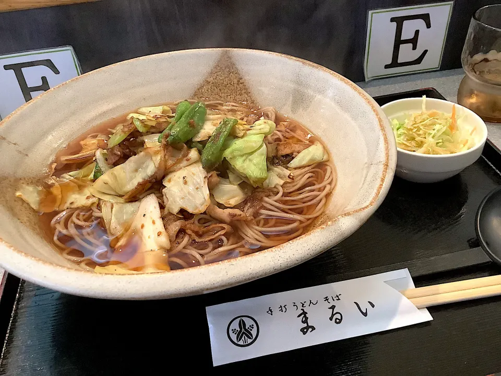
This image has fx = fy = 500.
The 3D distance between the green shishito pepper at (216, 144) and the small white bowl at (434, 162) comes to 15.4 cm.
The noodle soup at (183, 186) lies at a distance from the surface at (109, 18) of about 18.6 cm.
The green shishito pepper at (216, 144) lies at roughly 34.0 cm from the camera.
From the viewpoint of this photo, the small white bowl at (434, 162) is 35.4 cm away.
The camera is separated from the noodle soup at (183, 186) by 32.4 cm.
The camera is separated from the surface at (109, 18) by 41.9 cm.
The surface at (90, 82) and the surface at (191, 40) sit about 10.8 cm from each other.
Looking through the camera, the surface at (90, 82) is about 38.3 cm away.
